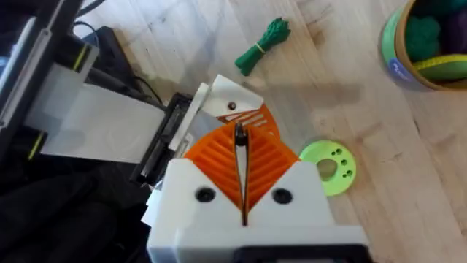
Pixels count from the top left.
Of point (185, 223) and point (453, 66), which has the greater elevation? point (185, 223)
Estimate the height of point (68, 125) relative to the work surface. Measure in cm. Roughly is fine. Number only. 27
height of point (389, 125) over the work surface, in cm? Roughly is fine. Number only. 0
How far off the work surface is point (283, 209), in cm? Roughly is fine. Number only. 35
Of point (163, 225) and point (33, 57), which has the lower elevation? point (33, 57)
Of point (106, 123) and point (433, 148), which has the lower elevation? point (433, 148)
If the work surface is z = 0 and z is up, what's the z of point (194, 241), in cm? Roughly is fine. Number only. 37
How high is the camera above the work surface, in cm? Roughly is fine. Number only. 44
